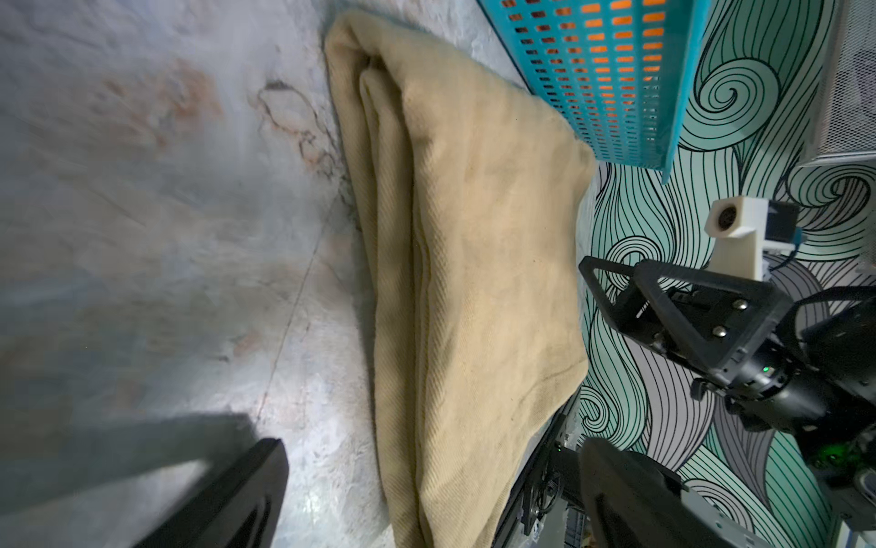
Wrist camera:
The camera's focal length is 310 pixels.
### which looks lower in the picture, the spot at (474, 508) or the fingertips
The spot at (474, 508).

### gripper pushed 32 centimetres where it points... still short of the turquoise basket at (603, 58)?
No.

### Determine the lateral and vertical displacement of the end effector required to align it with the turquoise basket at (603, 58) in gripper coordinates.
10.1 centimetres right / 11.4 centimetres up.

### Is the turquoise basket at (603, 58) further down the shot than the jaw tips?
No.

